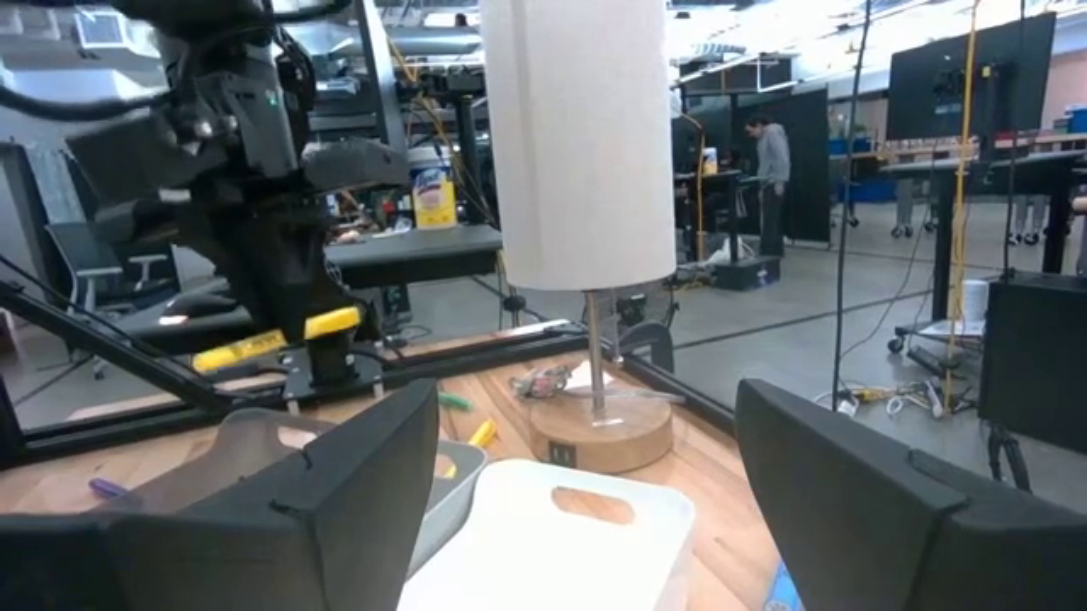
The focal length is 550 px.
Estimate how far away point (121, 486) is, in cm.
54.2
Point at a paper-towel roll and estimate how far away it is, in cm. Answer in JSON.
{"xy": [574, 50], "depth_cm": 38.7}
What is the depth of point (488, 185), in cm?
155.2
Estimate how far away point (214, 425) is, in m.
0.69
